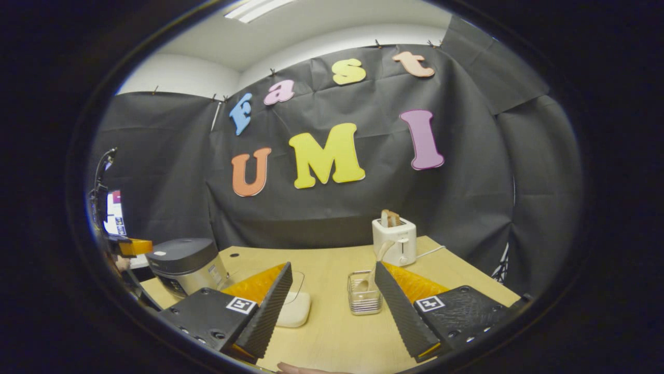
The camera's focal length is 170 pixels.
- Which one is closer up, the surface at <411, 112> or the rice container at pixel <293, 311>?
- The rice container at pixel <293, 311>.
- Which one is closer up, the surface at <193, 188> or the surface at <282, 327>?
- The surface at <282, 327>.
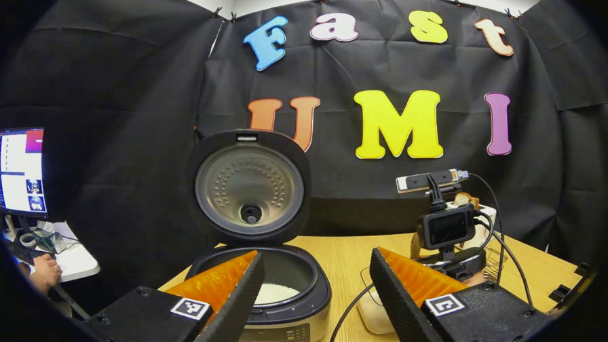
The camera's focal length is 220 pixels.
- Which one is closer up, the surface at <239, 243> or the surface at <499, 107>?
- The surface at <239, 243>.
- Which one is closer up, the surface at <374, 131> or the rice cooker at pixel <286, 313>?
- The rice cooker at pixel <286, 313>.
